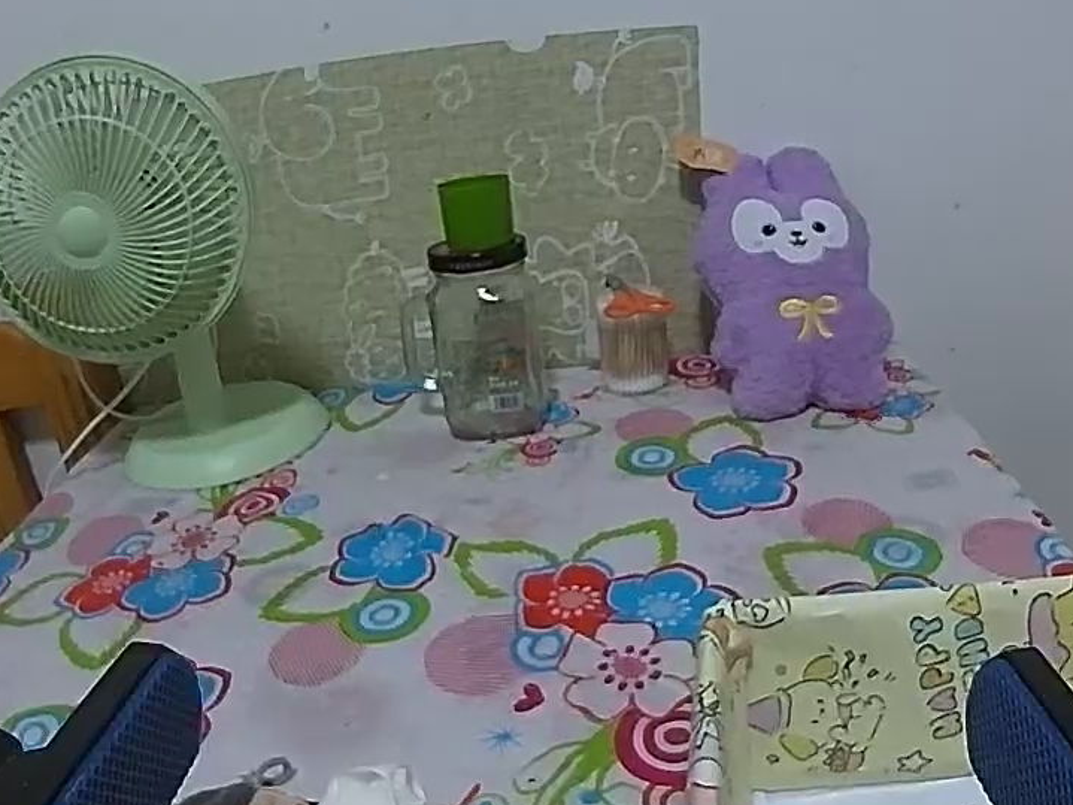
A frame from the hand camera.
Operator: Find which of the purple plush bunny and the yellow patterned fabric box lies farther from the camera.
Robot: The purple plush bunny.
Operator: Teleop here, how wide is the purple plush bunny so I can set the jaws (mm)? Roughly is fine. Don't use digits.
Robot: One hundred twenty-two millimetres.
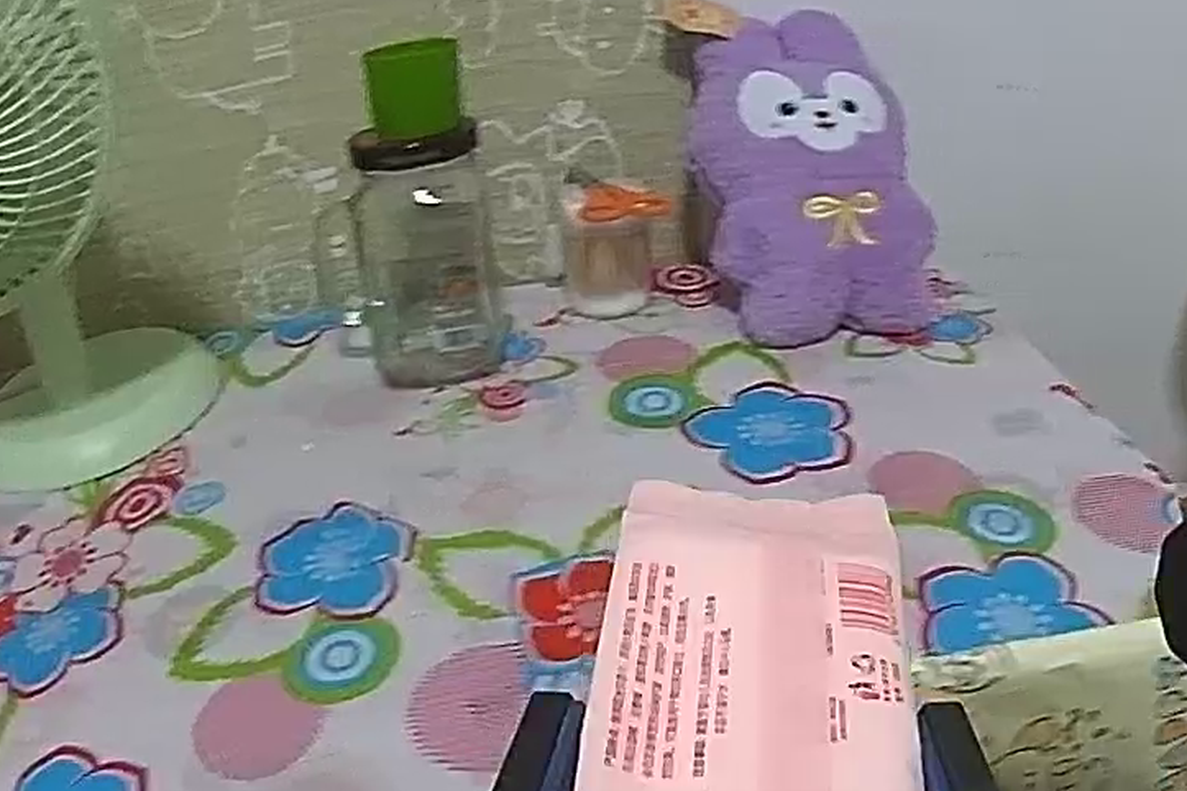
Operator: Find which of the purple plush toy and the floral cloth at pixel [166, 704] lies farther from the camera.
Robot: The purple plush toy.
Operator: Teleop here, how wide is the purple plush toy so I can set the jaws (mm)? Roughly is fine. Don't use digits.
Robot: One hundred seventeen millimetres.
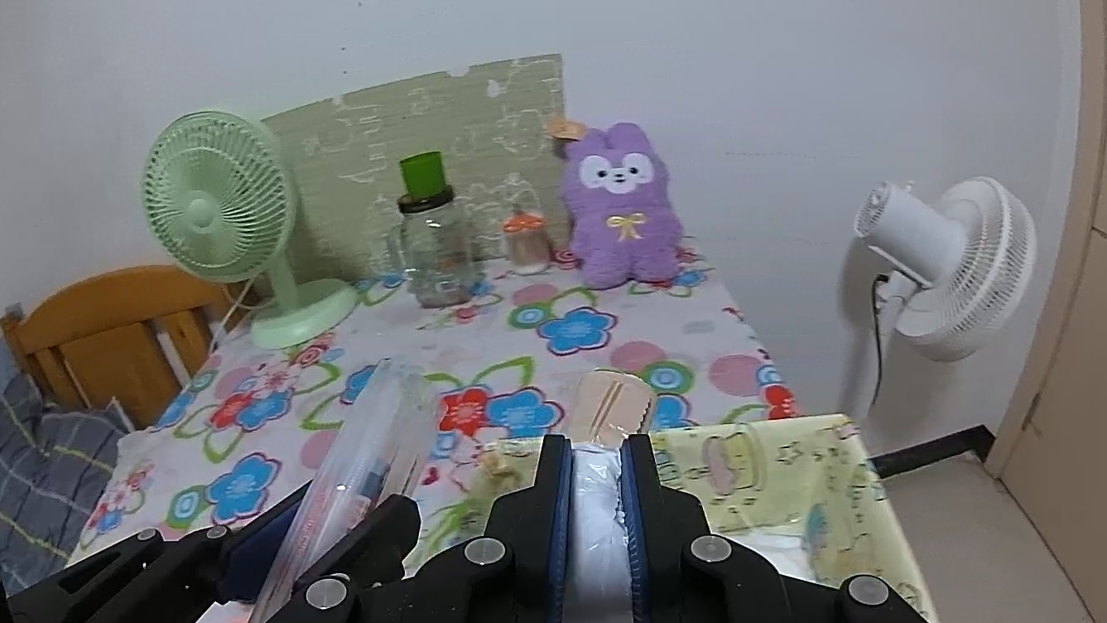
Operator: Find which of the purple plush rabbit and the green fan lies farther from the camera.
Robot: The purple plush rabbit.
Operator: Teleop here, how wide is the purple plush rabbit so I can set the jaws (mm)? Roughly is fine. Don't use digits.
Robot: One hundred twenty-four millimetres.
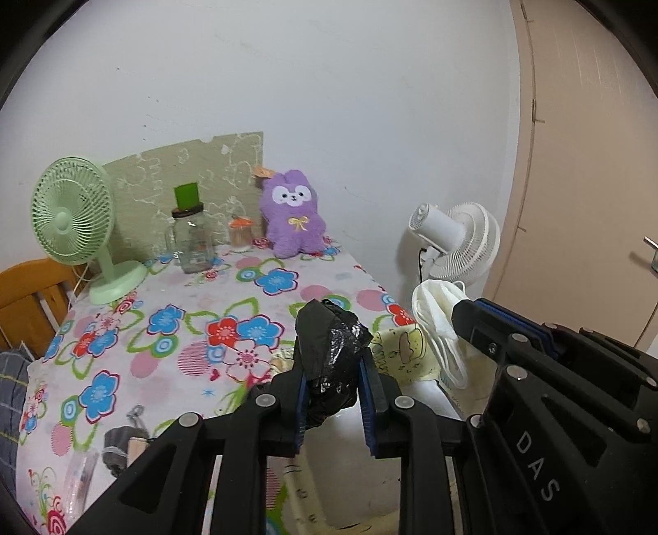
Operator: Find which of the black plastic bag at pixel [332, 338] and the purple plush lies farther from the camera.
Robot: The purple plush.
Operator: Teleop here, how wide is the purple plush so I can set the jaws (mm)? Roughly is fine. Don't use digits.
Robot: One hundred twenty-two millimetres.
